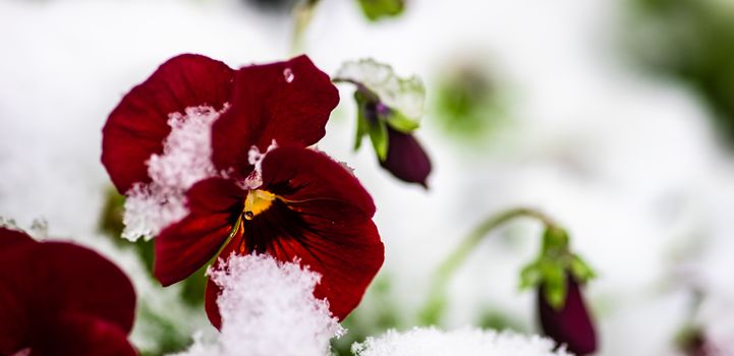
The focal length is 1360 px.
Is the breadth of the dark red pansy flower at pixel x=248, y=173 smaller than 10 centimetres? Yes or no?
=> yes
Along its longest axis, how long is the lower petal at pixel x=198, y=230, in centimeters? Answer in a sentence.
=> The span of the lower petal at pixel x=198, y=230 along its longest direction is 1.9 centimetres.
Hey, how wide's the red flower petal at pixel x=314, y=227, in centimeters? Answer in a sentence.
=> The real-world width of the red flower petal at pixel x=314, y=227 is close to 2.8 centimetres.
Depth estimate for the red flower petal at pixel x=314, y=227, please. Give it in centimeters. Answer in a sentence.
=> Along the camera's viewing axis, the red flower petal at pixel x=314, y=227 is 22.7 centimetres out.
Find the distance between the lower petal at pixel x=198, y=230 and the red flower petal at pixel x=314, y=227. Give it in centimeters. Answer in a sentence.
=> The lower petal at pixel x=198, y=230 and the red flower petal at pixel x=314, y=227 are 2.6 centimetres apart.
